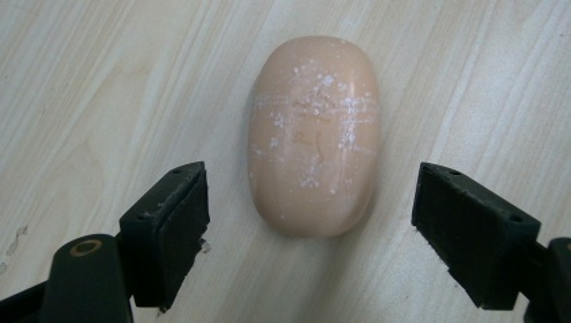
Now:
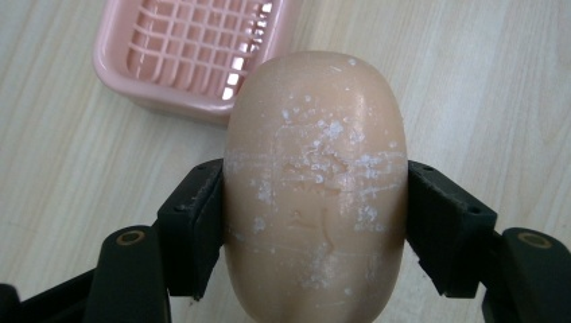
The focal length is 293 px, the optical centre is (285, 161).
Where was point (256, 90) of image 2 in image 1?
moved
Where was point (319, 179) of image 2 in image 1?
moved
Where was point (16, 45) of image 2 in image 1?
out of view
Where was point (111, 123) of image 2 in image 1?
out of view
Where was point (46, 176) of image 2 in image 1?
out of view
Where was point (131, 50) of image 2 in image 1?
out of view
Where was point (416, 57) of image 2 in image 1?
out of view
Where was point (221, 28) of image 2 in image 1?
out of view
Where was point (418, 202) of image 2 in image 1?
on the gripper
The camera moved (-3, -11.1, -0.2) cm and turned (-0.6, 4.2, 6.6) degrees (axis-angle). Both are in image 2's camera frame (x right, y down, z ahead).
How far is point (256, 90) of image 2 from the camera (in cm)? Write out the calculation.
Match in image 1: it moved, so can't triangulate
Depth by eye ≈ 8.1 cm
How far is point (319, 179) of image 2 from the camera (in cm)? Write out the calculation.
Match in image 1: it moved, so can't triangulate
Depth by eye ≈ 7.3 cm
